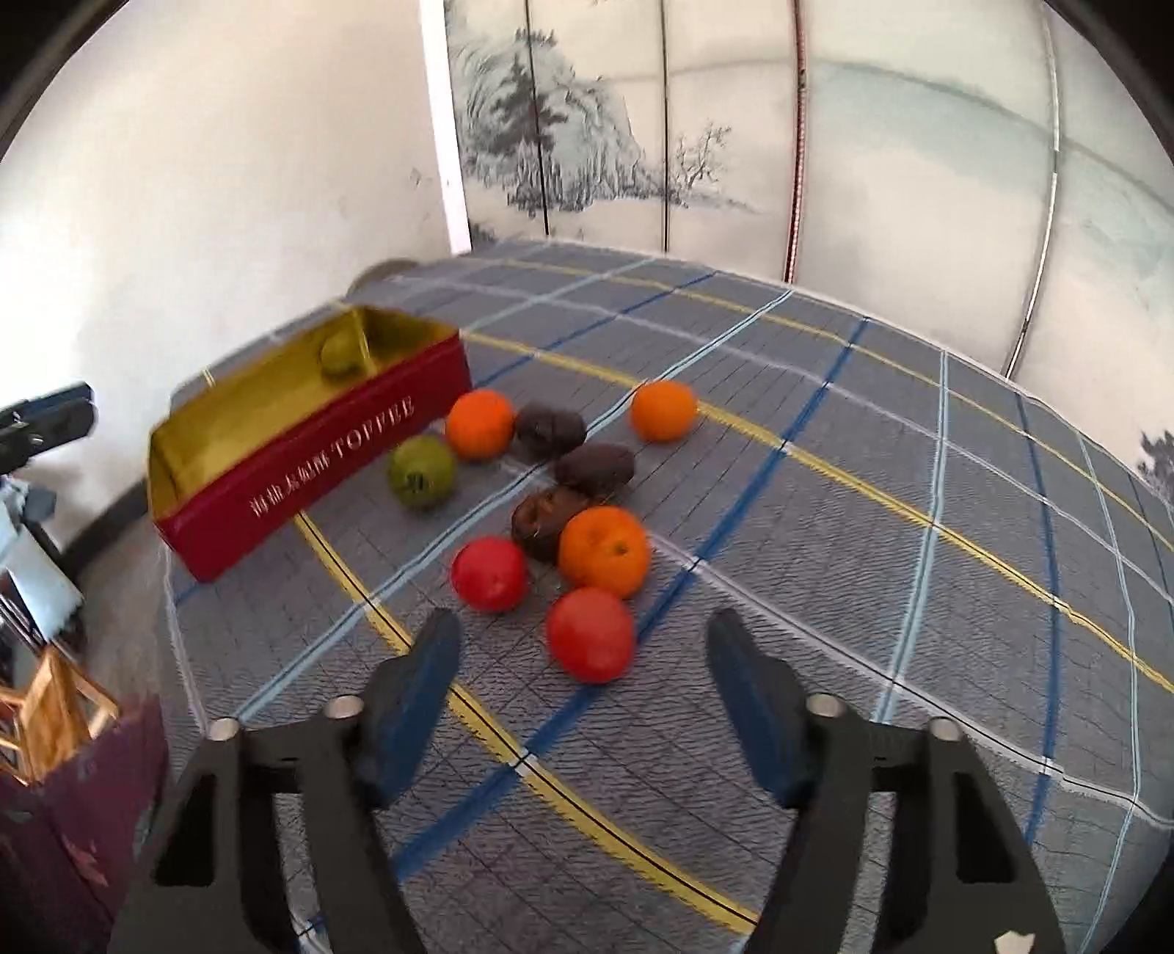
Teleop here, how wide is the red tomato at (588, 624) so I can set the jaws? A rough figure will do. Say it as you would aloud.
=> Thirty millimetres
I'm curious how wide the dark fruit at (596, 472) is. A rough figure will do. Say it as you would aloud.
=> Twenty-six millimetres
In the actual world, the dark fruit at (596, 472) is how far from the red tomato at (588, 624)? A rough figure will do. Say it as you would aloud.
=> Eighty-two millimetres
